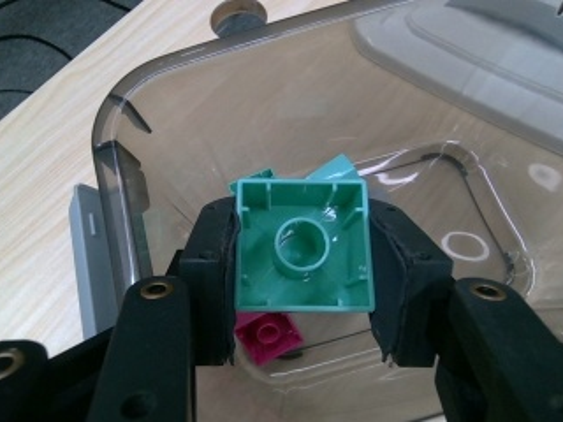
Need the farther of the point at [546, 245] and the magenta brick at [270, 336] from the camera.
The point at [546, 245].

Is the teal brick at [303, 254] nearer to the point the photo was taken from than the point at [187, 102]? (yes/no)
Yes.

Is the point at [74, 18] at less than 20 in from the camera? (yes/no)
No.

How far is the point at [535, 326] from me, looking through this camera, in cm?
Roughly 6.2 cm.

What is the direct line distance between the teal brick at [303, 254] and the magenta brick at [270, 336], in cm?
Roughly 14.0 cm.

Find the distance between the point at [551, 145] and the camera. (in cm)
Roughly 27.8 cm.

